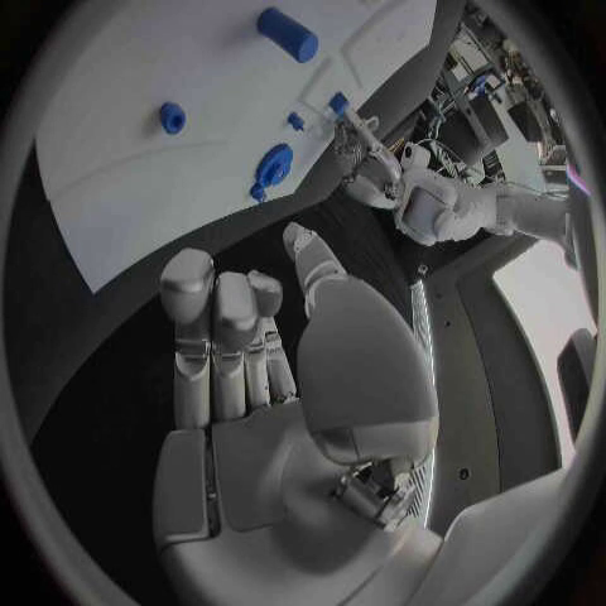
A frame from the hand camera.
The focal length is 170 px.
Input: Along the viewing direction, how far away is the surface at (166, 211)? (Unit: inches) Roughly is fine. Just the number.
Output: 5
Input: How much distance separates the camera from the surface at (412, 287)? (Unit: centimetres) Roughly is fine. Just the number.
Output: 235
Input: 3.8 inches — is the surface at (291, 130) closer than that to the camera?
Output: Nope.
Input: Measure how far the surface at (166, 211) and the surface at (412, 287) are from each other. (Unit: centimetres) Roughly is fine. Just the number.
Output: 295
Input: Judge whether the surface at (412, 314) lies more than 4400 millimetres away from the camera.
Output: Nope.
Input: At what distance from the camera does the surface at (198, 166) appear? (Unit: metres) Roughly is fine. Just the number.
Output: 0.12
